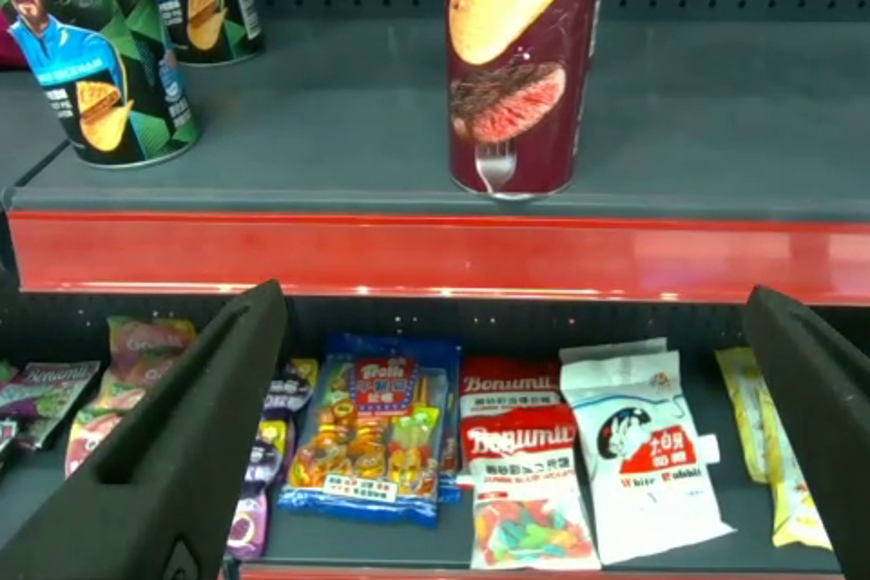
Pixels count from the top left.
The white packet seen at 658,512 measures 12.4 cm across.
